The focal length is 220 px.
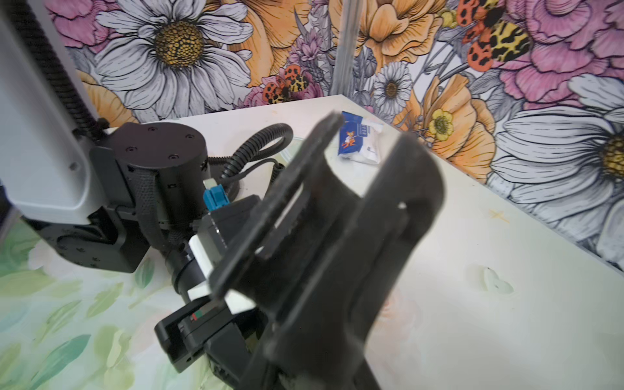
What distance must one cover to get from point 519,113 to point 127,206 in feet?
1.843

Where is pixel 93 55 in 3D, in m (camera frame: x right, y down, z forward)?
(-0.411, -0.267, 0.420)

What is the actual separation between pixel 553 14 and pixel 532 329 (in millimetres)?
399

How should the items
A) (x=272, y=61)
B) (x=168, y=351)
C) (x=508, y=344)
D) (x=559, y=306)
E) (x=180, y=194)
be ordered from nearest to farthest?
(x=168, y=351)
(x=180, y=194)
(x=508, y=344)
(x=559, y=306)
(x=272, y=61)

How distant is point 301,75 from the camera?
2.099 ft

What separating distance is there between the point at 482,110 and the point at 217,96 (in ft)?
1.949

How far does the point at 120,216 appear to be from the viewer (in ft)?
0.574

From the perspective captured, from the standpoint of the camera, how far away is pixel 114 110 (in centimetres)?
48.4

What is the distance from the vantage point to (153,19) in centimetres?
43.2

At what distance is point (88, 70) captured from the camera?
429 millimetres

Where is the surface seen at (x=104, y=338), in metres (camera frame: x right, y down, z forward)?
(-0.188, 0.116, 0.202)

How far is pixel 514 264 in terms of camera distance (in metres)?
0.298

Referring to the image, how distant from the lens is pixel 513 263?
0.979ft

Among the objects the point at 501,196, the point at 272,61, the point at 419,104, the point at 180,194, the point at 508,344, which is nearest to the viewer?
the point at 180,194

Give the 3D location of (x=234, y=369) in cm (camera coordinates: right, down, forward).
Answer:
(-4.3, 9.3, 13.1)

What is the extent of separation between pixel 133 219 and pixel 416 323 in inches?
11.27

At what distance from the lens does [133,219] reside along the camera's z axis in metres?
0.176

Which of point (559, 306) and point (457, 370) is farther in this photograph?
point (559, 306)

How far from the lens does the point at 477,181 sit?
16.55 inches

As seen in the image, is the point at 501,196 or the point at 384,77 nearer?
the point at 501,196

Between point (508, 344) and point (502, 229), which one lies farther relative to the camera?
point (502, 229)

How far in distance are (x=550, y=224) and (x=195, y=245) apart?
0.549m

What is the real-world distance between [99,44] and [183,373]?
1.833ft
